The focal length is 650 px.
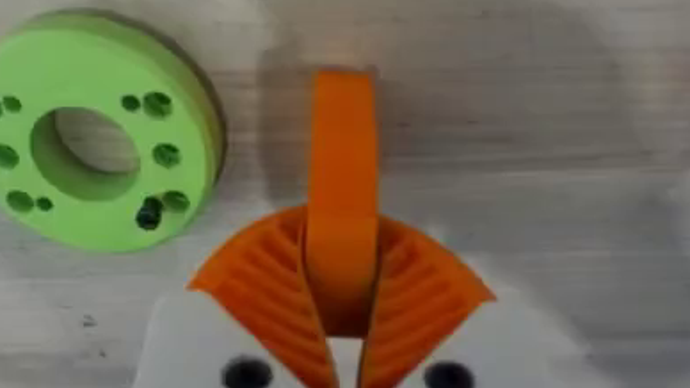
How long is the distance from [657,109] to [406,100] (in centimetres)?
9.0

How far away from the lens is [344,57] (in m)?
0.225

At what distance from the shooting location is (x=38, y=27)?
20.5cm

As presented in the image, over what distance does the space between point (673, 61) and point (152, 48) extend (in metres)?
0.176

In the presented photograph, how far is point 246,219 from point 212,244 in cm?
2.0

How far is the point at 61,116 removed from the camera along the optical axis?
0.237 meters

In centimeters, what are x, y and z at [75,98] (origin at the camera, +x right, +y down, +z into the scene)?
(-8.8, -3.1, 21.2)

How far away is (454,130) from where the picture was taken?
241 millimetres

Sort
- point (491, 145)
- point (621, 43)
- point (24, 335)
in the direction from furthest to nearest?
point (24, 335) > point (491, 145) > point (621, 43)

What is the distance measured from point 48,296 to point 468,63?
0.205 metres

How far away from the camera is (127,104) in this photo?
21.6cm

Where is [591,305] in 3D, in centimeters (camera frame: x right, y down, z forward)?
(10.8, 4.9, 28.7)

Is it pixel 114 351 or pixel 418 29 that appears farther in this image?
pixel 114 351

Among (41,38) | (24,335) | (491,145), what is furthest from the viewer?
(24,335)

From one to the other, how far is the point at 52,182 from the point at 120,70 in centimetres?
5.5

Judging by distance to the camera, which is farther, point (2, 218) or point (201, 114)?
point (2, 218)

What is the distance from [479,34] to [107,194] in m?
0.144

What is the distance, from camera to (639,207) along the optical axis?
259mm

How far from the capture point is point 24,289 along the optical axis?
0.932 feet

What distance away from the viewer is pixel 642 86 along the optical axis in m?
0.231

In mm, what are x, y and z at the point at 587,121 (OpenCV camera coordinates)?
(88, -26, 238)

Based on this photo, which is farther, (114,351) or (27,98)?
(114,351)

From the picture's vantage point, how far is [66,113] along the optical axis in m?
0.236
